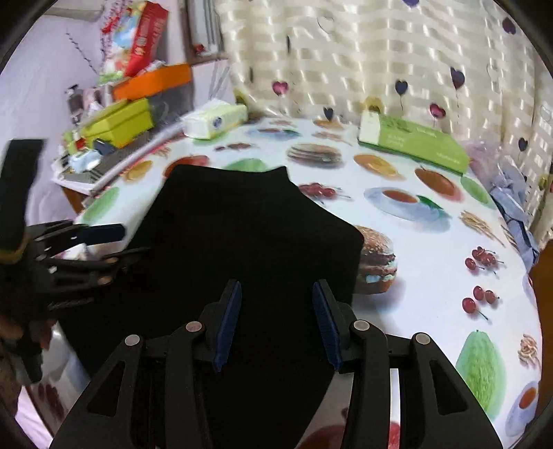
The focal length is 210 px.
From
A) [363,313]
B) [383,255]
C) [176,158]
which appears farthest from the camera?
[176,158]

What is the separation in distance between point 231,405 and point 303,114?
582 mm

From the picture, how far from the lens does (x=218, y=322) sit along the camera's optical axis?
8.0cm

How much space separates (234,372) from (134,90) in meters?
0.75

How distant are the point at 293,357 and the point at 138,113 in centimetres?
65.6

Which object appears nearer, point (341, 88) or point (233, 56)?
point (233, 56)

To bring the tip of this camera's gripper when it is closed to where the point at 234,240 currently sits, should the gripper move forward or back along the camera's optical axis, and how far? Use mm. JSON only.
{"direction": "forward", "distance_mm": 54}

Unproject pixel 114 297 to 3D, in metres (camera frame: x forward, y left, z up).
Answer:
(0.141, 0.141, -0.058)

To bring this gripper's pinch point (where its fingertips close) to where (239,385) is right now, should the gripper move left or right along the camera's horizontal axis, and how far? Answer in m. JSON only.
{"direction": "left", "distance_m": 0.023}

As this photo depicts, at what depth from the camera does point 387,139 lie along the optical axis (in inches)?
12.82

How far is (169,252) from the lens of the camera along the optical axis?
174mm

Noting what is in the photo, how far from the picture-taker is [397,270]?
0.17 metres

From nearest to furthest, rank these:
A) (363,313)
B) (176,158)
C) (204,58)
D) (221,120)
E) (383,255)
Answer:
(363,313), (383,255), (176,158), (221,120), (204,58)

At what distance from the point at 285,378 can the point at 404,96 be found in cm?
60.3

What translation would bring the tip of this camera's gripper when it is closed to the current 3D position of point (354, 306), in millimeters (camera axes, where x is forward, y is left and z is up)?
(22, -61, -22)

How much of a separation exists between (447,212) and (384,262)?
15.0 centimetres

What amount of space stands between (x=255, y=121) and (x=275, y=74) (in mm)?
165

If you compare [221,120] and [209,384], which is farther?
[221,120]

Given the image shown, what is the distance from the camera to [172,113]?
0.57 metres

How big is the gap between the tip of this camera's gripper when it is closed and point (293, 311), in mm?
24

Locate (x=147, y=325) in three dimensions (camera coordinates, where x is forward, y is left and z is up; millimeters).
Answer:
(131, 98, -72)

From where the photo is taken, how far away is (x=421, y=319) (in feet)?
0.44

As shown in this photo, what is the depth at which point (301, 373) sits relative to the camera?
11.1 centimetres

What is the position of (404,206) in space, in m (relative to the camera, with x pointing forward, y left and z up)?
(0.231, -0.162, 0.031)

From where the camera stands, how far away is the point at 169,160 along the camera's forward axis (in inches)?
14.34

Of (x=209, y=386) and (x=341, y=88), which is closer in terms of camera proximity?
(x=209, y=386)

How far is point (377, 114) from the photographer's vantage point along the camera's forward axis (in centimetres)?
39.1
